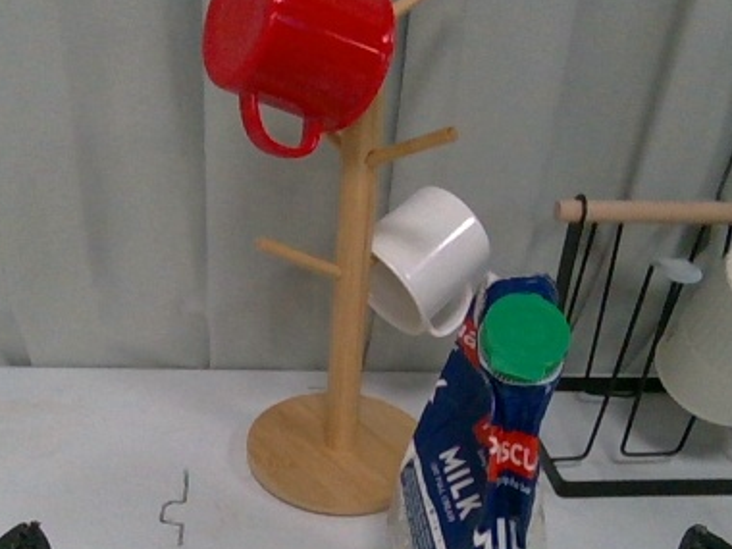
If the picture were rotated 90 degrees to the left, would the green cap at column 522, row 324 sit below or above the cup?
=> above
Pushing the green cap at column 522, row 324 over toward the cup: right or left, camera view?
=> left
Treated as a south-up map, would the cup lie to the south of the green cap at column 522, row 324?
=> yes
